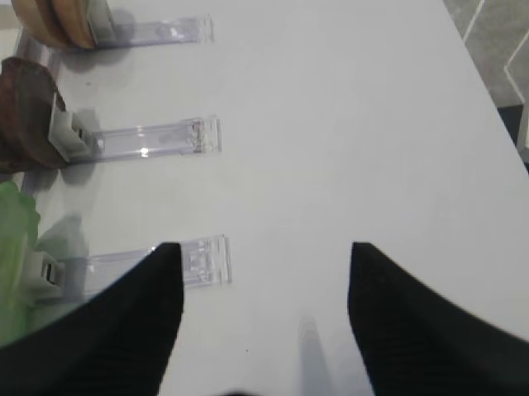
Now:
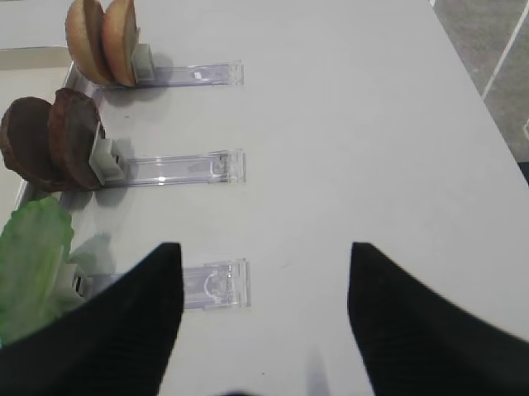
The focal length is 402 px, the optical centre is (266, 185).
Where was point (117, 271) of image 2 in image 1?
[91, 253]
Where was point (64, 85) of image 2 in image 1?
[15, 53]
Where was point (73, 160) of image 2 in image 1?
[30, 139]
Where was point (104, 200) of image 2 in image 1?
[71, 178]
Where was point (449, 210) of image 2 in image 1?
[432, 172]
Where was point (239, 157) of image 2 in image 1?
[213, 125]
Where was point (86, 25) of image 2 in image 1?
out of view
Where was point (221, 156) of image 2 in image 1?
[193, 124]
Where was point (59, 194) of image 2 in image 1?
[22, 174]
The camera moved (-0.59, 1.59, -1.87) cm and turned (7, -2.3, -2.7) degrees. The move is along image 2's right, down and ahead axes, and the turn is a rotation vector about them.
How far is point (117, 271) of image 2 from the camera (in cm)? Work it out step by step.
Match in image 1: (91, 253)
Lens distortion: small
Corrected for the turn = (91, 253) rotated by (-7, 2.3, 2.7) degrees = (101, 295)
Parallax in y = 295 - 271 = 24 px
Pixels from centre = 295 - 185 = 110 px
Depth = (focal length · move down - pixels from centre · move ahead) / parallax = (402 · 1.59 - 110 · (-1.87)) / 24 = (639.18 - (-205.7)) / 24 = 844.88 / 24 = 35.2 cm
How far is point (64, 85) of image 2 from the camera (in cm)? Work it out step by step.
Match in image 1: (15, 53)
Lens distortion: small
Corrected for the turn = (15, 53) rotated by (-7, 2.3, 2.7) degrees = (50, 97)
Parallax in x = 50 - 64 = -14 px
Pixels from centre = 50 - 266 = -216 px
Depth = (focal length · move right - pixels from centre · move ahead) / parallax = (402 · (-0.59) - (-216) · (-1.87)) / (-14) = (-237.18 - 403.92) / (-14) = -641.1 / (-14) = 45.8 cm
